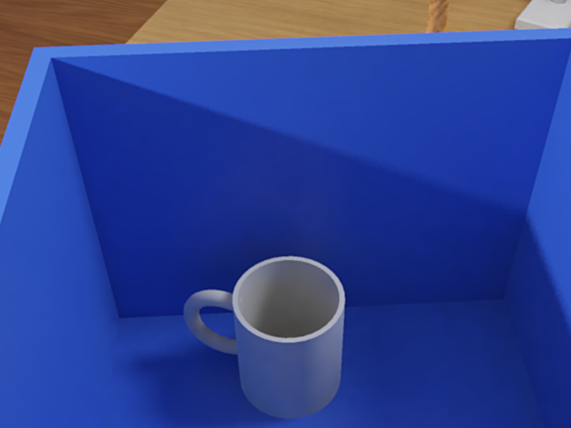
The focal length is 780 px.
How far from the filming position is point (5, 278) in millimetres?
327

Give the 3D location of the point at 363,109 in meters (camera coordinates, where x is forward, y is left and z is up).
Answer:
(0.447, -0.045, 0.060)

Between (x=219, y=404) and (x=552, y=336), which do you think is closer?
(x=552, y=336)

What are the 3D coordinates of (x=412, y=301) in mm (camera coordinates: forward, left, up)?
(567, -92, -63)

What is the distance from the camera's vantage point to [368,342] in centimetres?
54.4

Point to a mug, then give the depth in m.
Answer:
(283, 313), 0.529 m

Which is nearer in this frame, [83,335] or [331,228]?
[83,335]

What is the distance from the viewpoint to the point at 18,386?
33.6cm

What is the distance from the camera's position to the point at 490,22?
0.860 meters

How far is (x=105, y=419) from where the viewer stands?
1.649ft

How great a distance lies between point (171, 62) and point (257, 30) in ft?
1.479

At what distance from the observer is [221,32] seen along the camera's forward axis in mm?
852

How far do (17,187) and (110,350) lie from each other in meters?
0.209

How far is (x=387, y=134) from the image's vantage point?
46.0cm

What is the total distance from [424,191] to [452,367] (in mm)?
126

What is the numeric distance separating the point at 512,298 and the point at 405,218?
10.6cm

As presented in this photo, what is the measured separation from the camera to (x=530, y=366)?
0.515 meters

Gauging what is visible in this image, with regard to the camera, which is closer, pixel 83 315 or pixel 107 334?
pixel 83 315
